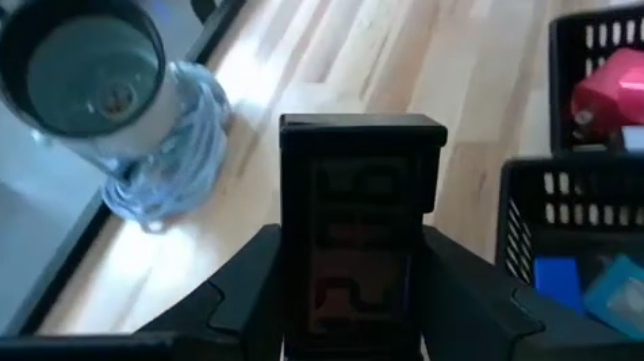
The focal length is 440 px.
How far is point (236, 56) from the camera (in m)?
0.538
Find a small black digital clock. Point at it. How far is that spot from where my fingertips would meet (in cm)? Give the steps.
Where the fingertips would meet: at (347, 254), depth ≈ 11.0 cm
Small black digital clock: at (360, 160), depth ≈ 9.1 cm
Forward = object depth - fingertip depth = 9.1 - 11.0 = -1.9 cm
Right of the fingertips ≈ 0.1 cm
Down from the fingertips ≈ -2.3 cm
Straight-line distance = √(forward² + right² + down²) = √((-1.9)² + 0.1² + (-2.3)²) = 3.0 cm
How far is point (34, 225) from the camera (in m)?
2.096
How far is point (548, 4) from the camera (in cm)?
36.6
